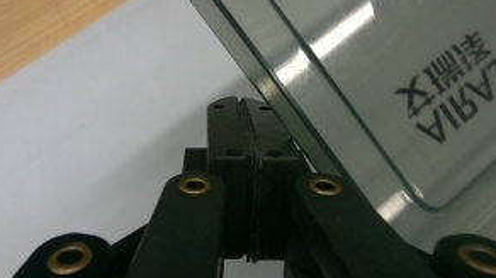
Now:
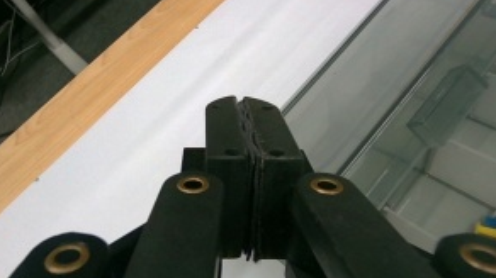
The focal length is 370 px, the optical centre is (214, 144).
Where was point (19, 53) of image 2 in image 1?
out of view
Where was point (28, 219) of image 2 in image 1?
out of view
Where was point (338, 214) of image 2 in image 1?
on the gripper
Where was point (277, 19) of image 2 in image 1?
out of view
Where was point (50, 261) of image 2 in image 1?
on the gripper
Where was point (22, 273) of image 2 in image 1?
on the gripper
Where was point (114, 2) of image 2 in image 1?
out of view
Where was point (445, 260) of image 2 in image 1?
on the gripper
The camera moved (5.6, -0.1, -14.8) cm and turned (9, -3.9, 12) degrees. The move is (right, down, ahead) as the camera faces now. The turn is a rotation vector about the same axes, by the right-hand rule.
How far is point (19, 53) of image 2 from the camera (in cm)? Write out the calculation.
Match in image 1: out of view, so can't triangulate
Depth by eye ≈ 166.5 cm
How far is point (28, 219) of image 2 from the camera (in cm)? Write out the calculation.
Match in image 1: out of view, so can't triangulate
Depth by eye ≈ 29.5 cm
